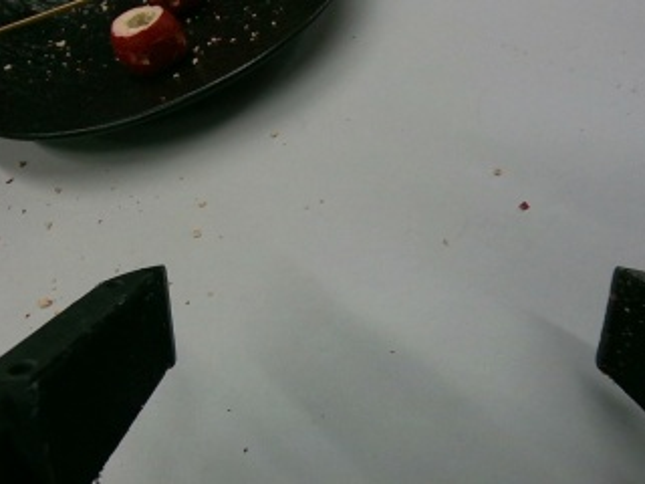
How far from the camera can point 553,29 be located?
6.67 inches

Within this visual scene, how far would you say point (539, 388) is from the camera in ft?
0.330

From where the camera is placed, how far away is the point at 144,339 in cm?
8.0

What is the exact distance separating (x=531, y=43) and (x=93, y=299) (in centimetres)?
17.5

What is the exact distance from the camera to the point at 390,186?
0.145m

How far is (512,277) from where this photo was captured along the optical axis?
11.7 centimetres

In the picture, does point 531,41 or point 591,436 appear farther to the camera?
point 531,41

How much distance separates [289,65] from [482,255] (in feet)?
0.413

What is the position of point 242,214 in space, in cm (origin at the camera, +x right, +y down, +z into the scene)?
(-2.7, -0.9, 15.3)

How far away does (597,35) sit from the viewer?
16.2cm

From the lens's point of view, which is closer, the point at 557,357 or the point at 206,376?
the point at 557,357

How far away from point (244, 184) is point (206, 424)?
0.082 metres

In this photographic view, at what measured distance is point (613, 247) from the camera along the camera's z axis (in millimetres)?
115

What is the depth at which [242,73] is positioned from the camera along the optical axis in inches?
6.40

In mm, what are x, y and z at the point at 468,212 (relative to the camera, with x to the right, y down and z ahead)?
(45, -9, 132)

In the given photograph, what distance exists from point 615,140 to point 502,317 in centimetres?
7.3

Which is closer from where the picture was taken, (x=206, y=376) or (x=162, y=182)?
(x=206, y=376)
